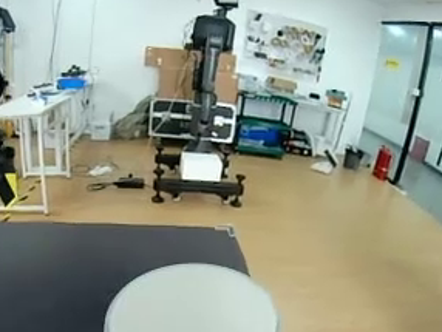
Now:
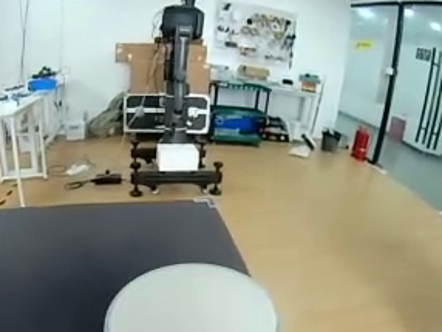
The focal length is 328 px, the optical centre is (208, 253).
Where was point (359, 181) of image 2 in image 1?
[378, 201]
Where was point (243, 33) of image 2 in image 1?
[273, 44]
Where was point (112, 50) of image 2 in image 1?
[141, 52]
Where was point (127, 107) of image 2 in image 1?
[154, 111]
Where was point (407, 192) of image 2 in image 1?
[425, 215]
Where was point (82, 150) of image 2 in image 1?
[106, 151]
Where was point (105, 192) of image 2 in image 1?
[127, 196]
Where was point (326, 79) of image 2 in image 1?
[353, 96]
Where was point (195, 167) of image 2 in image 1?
[218, 177]
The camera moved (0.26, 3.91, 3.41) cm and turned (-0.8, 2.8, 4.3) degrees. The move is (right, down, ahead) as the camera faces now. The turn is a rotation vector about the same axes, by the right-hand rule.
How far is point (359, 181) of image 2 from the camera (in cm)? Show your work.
Match in image 1: (378, 201)
Lens distortion: too large to triangulate
Estimated depth ≈ 303.6 cm
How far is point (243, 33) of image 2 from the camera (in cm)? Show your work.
Match in image 1: (273, 44)
Lens distortion: too large to triangulate
Estimated depth ≈ 343.4 cm
